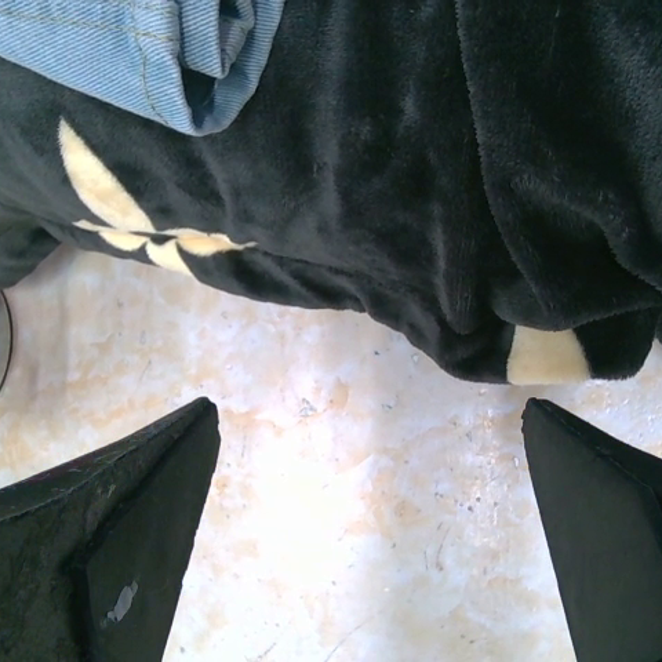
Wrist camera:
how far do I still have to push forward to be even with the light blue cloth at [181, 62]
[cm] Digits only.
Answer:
8.3
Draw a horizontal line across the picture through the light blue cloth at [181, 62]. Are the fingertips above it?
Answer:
no
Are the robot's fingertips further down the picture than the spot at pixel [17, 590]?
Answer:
no
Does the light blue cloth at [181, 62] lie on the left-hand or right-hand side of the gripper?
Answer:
left
